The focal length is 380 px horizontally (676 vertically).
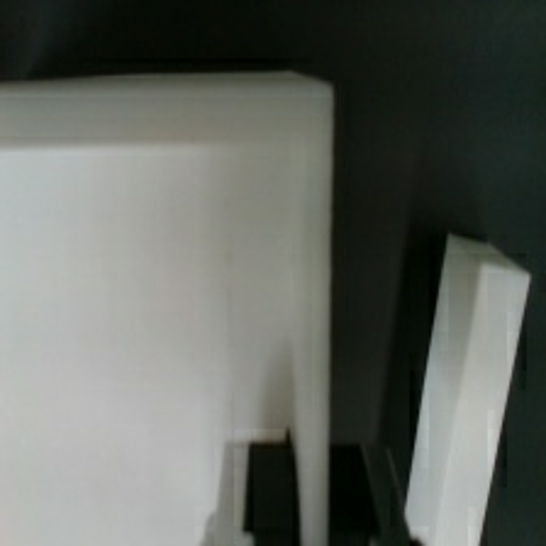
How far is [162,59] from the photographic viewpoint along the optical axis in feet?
0.541

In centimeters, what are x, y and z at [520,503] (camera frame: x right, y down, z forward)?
(12.9, 7.0, 20.4)

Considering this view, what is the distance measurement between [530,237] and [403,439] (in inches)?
3.17

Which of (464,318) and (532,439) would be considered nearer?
(464,318)

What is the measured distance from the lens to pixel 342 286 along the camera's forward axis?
0.599ft

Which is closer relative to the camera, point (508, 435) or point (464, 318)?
point (464, 318)

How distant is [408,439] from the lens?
0.196m

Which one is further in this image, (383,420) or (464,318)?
(383,420)

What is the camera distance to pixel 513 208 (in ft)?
0.588

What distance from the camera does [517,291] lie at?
0.504 ft

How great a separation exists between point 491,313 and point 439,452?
4.2 centimetres

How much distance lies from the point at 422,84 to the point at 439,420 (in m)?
0.085

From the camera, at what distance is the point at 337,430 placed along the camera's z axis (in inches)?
7.62

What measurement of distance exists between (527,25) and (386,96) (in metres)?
0.063

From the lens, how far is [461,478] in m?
0.167

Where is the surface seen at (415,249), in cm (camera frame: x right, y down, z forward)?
(6.5, -0.5, 18.1)

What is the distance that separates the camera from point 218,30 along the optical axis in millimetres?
164

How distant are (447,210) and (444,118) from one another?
0.024 m

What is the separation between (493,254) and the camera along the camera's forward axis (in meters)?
0.169

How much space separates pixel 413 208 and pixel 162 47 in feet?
0.389

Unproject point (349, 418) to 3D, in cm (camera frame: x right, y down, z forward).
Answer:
(3.7, 4.2, 19.3)
